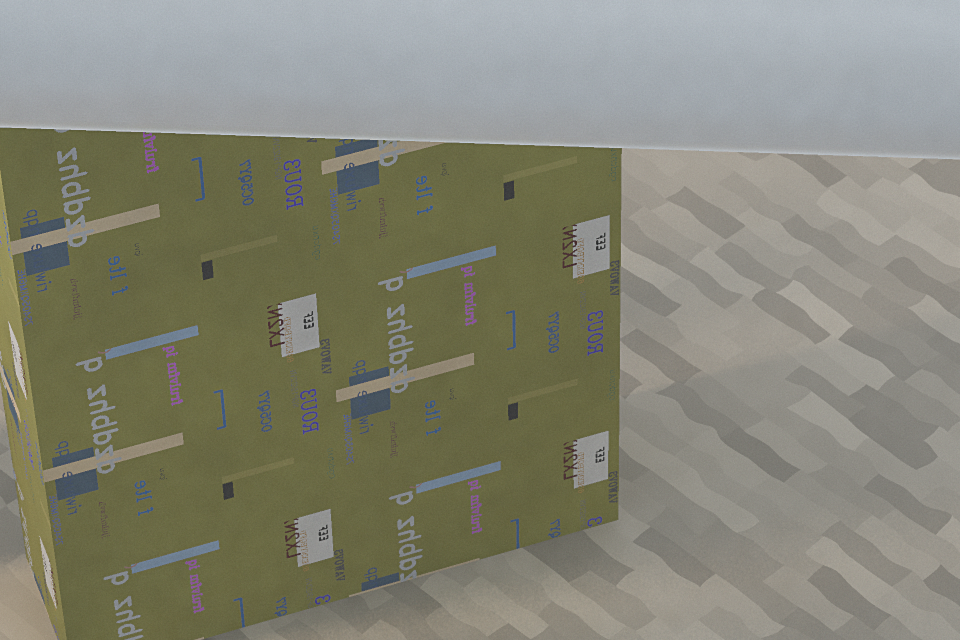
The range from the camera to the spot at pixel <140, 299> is 1.24 m.
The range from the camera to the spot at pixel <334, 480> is 1.33 m.
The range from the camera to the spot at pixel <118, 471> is 1.29 m.
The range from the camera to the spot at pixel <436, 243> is 1.27 m.
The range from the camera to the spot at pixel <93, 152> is 1.19 m.
